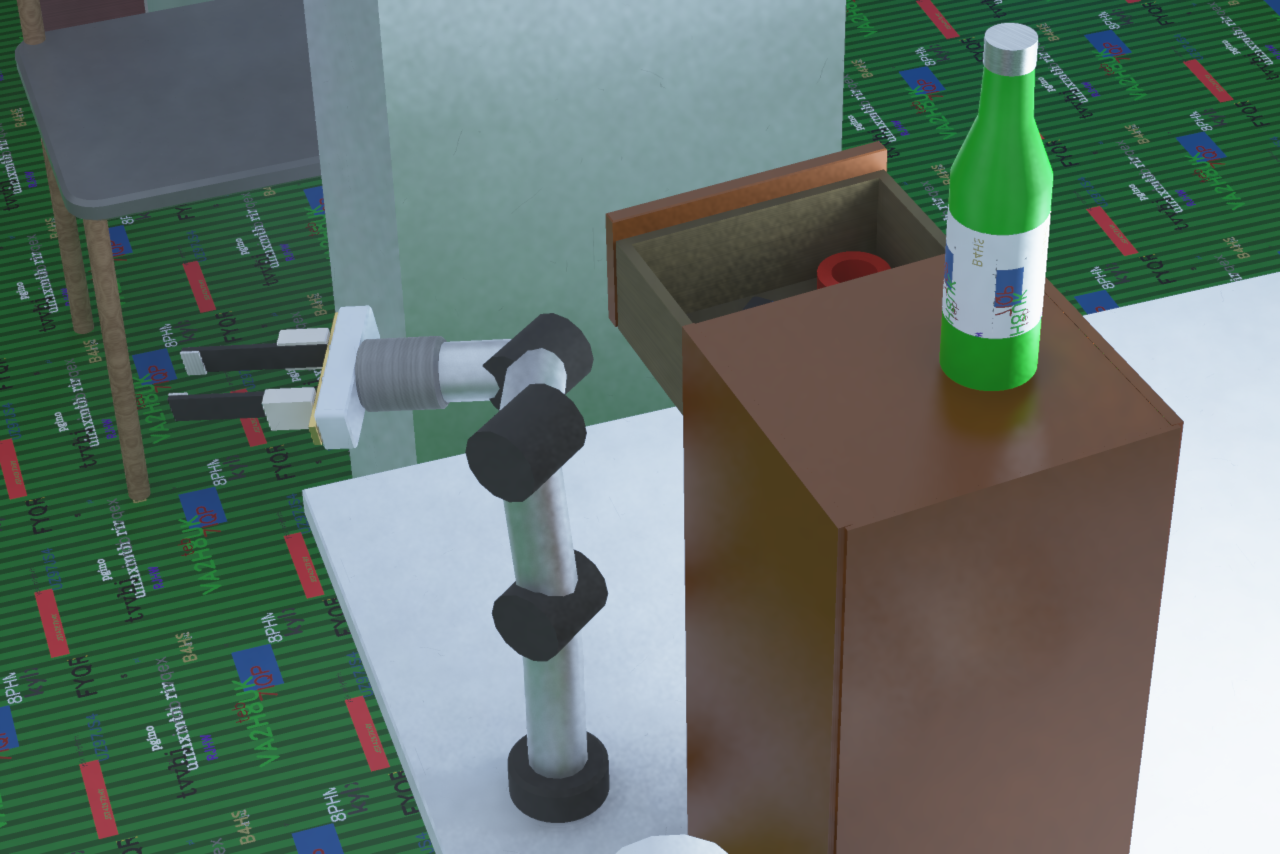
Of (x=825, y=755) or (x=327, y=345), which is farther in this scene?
(x=327, y=345)

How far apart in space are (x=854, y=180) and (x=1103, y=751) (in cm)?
42.4

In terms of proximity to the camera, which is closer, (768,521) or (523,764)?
(768,521)

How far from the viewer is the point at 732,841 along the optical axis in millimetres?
2015

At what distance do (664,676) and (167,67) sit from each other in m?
1.62

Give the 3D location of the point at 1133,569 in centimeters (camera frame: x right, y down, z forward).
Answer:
(30.5, 8.8, 179.6)

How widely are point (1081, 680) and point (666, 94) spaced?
49.78 inches

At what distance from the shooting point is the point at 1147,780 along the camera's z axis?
2.21 m

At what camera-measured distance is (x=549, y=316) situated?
2168mm

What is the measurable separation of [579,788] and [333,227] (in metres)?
1.32

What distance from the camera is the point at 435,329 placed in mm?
3055

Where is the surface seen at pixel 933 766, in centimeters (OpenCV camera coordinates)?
(18.4, 21.3, 182.6)

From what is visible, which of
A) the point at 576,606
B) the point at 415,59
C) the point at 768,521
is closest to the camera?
the point at 768,521

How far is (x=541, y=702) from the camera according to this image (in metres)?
2.13

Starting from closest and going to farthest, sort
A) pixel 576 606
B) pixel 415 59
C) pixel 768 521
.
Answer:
pixel 768 521, pixel 576 606, pixel 415 59

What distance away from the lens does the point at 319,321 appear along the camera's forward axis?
4013 mm

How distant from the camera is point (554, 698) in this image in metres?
2.13

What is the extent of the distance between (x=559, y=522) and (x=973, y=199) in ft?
1.55

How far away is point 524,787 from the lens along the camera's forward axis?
2.18 metres

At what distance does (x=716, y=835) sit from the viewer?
2046 mm

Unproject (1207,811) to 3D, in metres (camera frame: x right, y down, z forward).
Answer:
(0.427, 0.289, 2.189)

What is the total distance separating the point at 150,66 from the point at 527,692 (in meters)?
1.74
